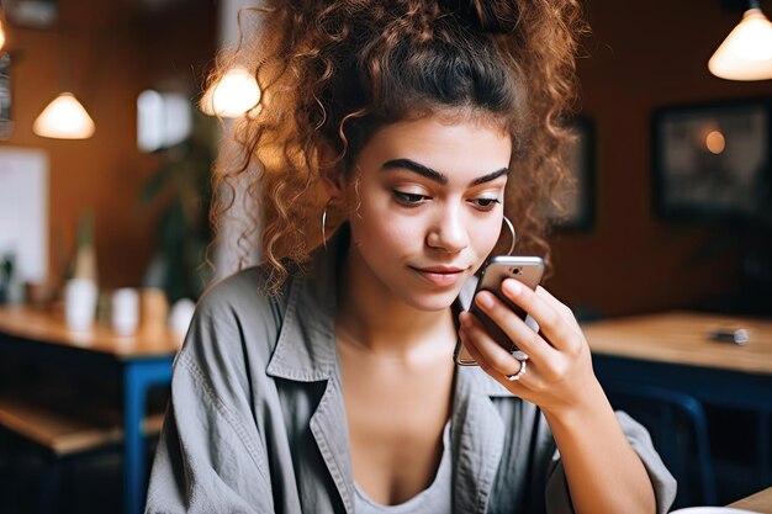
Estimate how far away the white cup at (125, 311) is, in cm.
361.9
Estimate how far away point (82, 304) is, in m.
3.85
